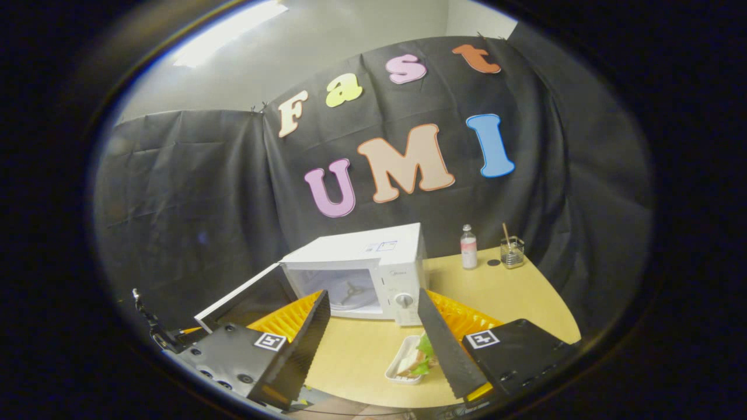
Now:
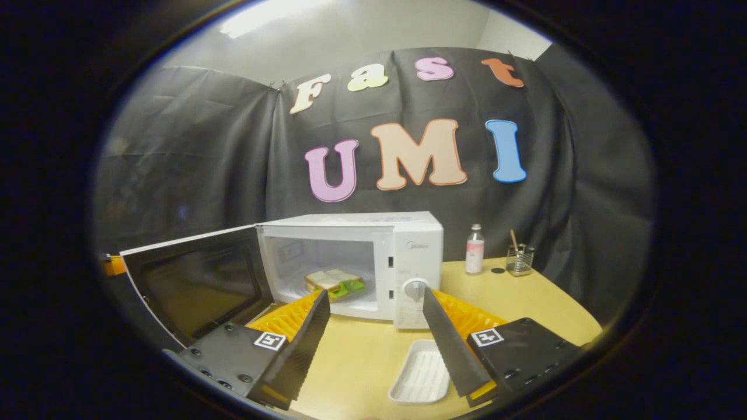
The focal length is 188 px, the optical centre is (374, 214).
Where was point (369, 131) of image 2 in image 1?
[356, 149]
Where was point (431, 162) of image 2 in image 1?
[418, 170]
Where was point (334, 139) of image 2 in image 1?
[326, 159]
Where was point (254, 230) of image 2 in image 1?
[280, 267]
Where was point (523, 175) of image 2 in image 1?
[511, 167]
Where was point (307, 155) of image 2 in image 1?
[306, 177]
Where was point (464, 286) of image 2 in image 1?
[461, 281]
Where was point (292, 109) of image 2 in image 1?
[280, 133]
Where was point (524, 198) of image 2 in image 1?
[515, 189]
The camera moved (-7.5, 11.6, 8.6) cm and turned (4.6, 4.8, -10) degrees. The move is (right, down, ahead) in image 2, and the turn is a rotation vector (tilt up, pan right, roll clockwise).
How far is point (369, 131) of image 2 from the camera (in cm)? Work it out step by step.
Same point in image 1: (356, 149)
Lens distortion: too large to triangulate
Depth by eye ~ 76.3 cm
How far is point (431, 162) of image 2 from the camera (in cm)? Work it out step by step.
Same point in image 1: (418, 170)
Lens distortion: too large to triangulate
Depth by eye ~ 70.5 cm
